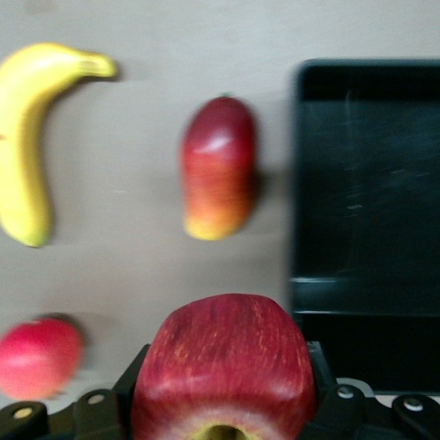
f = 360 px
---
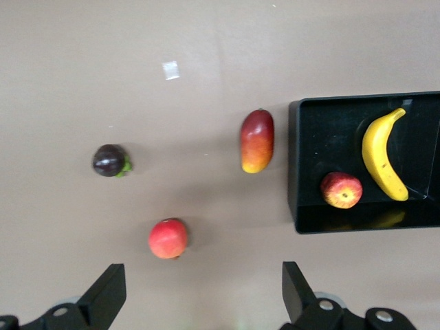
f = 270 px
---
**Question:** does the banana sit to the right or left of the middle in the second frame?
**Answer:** Right.

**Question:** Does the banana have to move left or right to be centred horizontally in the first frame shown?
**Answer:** Right.

